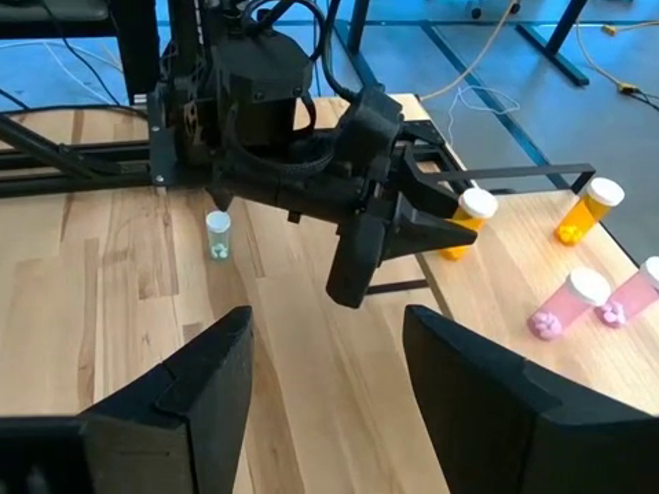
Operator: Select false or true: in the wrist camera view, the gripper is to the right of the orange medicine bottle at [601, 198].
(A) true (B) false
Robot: (B) false
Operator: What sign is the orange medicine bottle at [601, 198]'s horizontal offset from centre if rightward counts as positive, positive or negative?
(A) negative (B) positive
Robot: (B) positive
